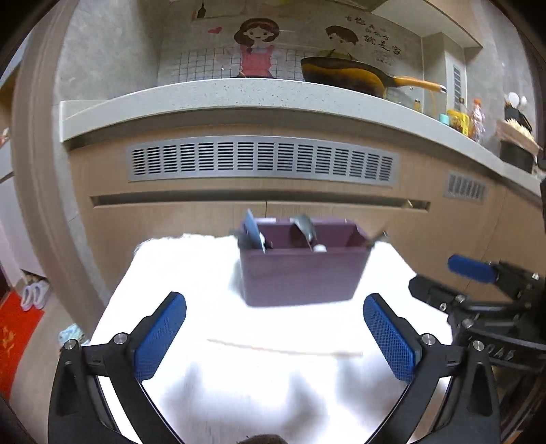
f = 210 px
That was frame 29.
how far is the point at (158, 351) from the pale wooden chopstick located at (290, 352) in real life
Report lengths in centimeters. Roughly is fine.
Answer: Somewhere around 20 cm.
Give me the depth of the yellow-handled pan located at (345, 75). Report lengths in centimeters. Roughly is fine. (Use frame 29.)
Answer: Approximately 45 cm.
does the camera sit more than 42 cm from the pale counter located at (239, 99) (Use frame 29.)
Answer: No.
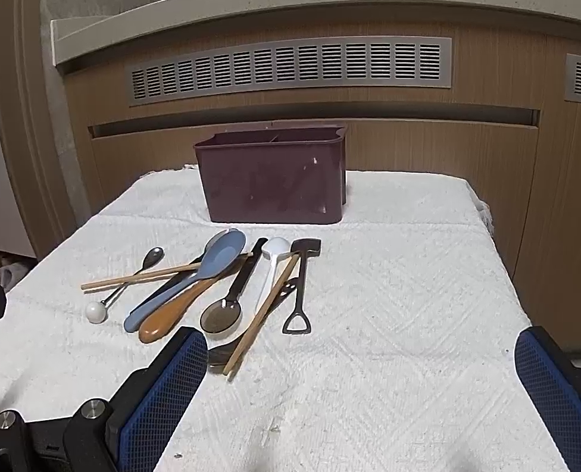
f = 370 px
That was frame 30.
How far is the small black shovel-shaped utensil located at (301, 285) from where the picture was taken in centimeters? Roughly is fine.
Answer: 34 cm from the camera.
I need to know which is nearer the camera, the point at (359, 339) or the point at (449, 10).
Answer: the point at (359, 339)
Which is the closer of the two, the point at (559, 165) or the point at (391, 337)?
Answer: The point at (391, 337), it seems.
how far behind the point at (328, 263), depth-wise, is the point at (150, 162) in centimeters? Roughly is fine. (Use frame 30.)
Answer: It's 33 cm deeper.
